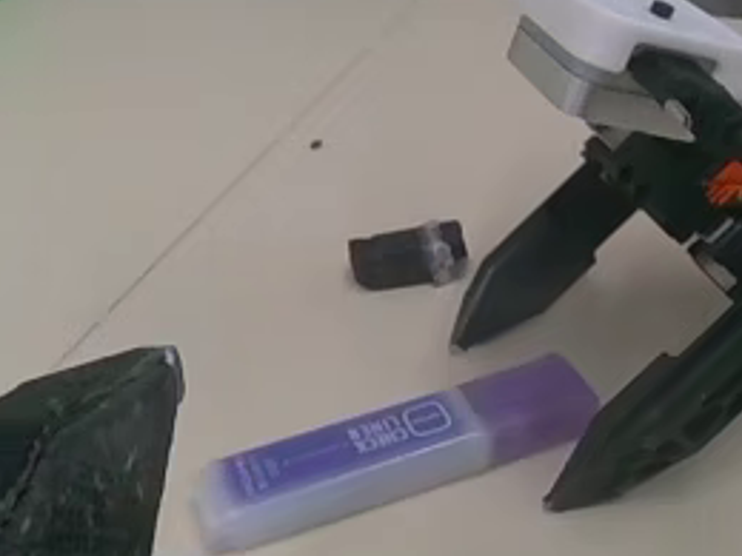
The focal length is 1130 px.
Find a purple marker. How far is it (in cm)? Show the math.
Position in the image: (398, 446)
Edges: (198, 515), (592, 391)
Apparent size = sqrt((592 - 198)**2 + (515 - 391)**2) = 413 px
Real size ~ 11.0 cm
Depth = focal length * real size / apparent size = 1130 * 11.0 / 413 = 30.1 cm
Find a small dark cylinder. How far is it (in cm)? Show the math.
Position in the image: (409, 252)
Edges: (351, 272), (465, 247)
Apparent size = sqrt((465 - 351)**2 + (272 - 247)**2) = 117 px
Real size ~ 3.9 cm
Depth = focal length * real size / apparent size = 1130 * 3.9 / 117 = 37.7 cm
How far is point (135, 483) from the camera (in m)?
0.09
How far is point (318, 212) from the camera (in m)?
0.42
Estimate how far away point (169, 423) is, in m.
0.10
